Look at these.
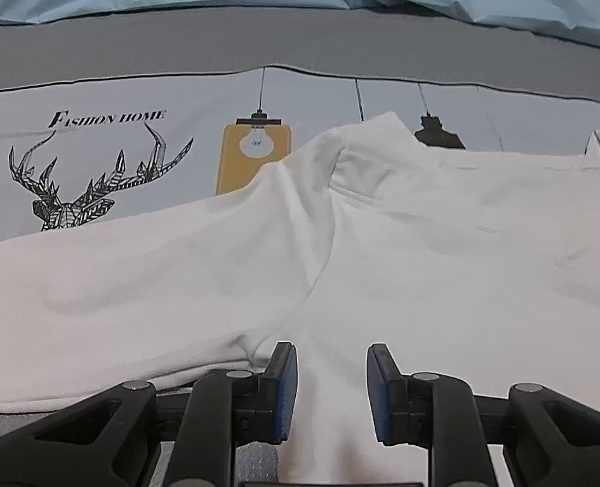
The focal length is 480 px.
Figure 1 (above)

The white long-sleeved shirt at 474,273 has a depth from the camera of 33 centimeters.
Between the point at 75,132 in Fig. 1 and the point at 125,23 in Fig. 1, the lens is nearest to the point at 75,132 in Fig. 1.
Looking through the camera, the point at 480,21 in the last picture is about 56 centimeters away.
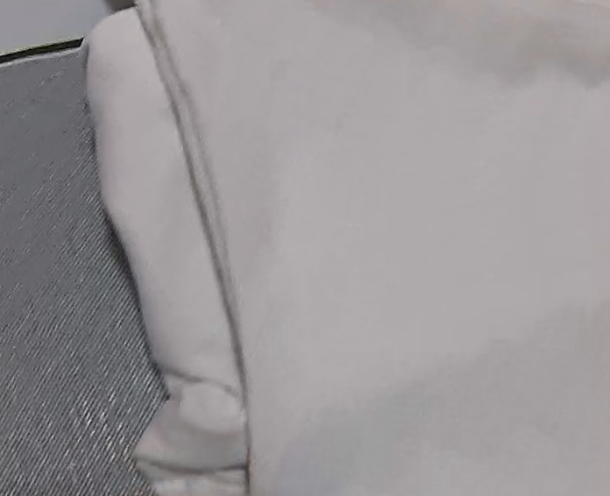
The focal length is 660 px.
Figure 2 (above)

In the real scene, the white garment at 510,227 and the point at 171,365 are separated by 11 centimeters, point to point.
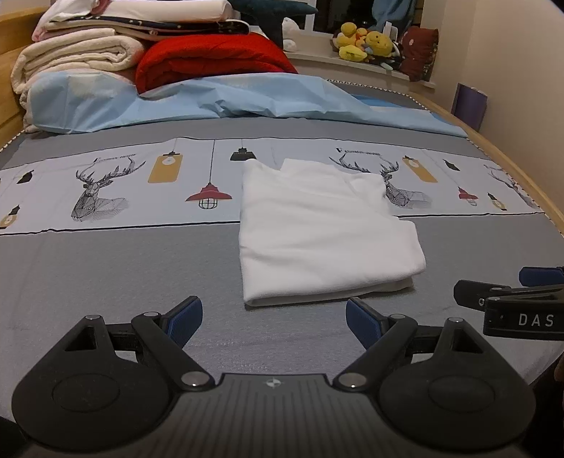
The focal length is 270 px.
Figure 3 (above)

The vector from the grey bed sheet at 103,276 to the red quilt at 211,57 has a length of 72 centimeters.
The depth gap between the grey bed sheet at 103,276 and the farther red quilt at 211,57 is 39 centimeters.
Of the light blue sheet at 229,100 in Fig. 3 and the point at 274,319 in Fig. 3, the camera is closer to the point at 274,319 in Fig. 3.
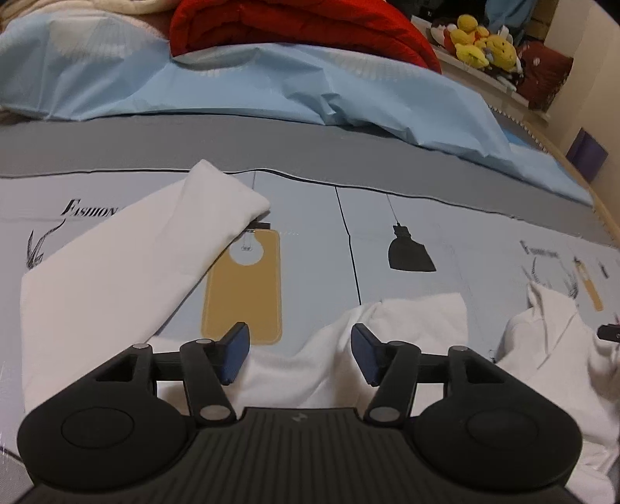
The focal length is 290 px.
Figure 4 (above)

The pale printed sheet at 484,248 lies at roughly 32 centimeters from the camera.
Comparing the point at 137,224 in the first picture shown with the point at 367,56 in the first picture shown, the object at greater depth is the point at 367,56 in the first picture shown.
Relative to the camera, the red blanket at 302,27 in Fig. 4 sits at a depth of 38 centimeters.
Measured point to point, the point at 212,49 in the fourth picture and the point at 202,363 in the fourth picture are 53 centimeters apart.
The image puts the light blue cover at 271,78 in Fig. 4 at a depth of 42 centimeters.
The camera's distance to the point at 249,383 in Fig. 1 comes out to 10 centimeters.
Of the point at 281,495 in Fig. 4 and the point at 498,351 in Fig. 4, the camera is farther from the point at 498,351 in Fig. 4.
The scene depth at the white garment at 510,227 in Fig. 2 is 19 centimeters.
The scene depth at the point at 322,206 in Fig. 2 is 18 centimeters.
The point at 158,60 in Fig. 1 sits 48 centimeters from the camera.
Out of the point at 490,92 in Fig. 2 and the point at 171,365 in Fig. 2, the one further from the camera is the point at 490,92 in Fig. 2.
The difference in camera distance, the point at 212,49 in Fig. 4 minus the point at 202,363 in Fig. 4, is 31 centimeters.
